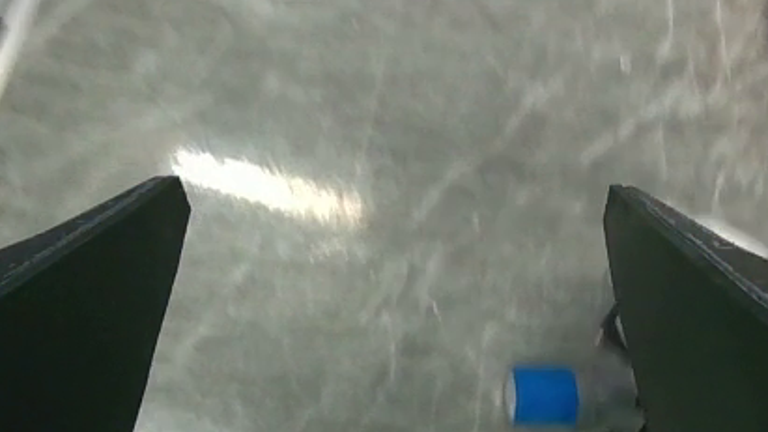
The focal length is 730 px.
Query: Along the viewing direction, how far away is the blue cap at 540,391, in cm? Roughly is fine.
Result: About 36 cm.
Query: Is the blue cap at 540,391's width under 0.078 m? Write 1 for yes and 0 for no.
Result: 1
